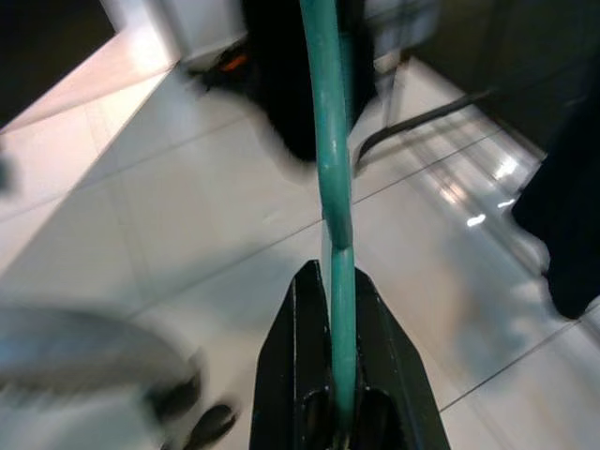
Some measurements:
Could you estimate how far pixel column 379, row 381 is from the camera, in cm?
6.7 cm
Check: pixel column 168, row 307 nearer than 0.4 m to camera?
no
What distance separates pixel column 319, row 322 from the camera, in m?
0.076 m
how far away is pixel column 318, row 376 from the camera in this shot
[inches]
2.7 in
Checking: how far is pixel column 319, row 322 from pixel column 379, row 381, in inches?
0.6 in
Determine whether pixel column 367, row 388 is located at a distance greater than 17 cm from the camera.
no
